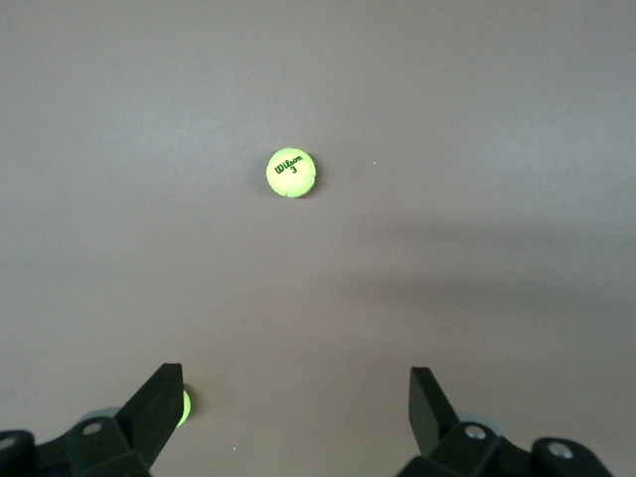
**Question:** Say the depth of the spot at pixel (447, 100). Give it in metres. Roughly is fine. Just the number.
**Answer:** 0.56

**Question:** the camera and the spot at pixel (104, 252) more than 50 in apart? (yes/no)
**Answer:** no

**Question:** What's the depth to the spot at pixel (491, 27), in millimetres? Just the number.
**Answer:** 539

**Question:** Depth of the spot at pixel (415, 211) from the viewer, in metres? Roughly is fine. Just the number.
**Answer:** 0.58

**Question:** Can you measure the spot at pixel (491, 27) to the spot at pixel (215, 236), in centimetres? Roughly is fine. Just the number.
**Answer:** 50

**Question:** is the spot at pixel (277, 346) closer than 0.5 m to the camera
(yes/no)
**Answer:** no

